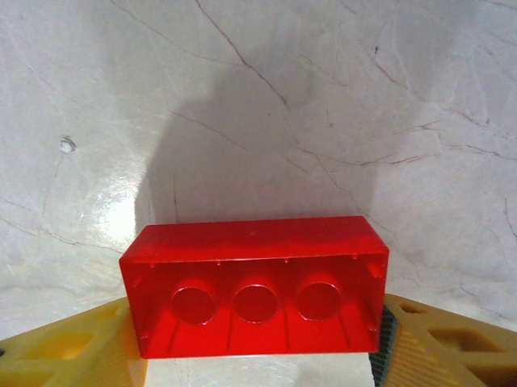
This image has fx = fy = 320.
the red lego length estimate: 2.5 in
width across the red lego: 1.4 in
